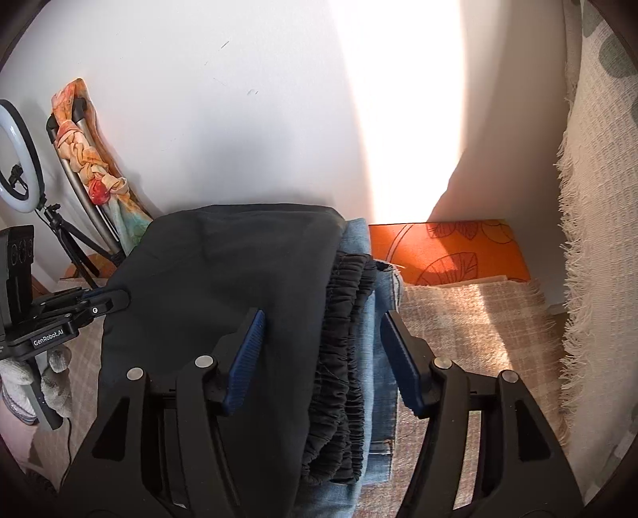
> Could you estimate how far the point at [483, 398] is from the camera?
5.6 cm.
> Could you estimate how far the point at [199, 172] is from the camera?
25.6 cm.
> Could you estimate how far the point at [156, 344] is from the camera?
13.9 cm.
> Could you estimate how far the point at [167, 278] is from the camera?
17.9 cm.
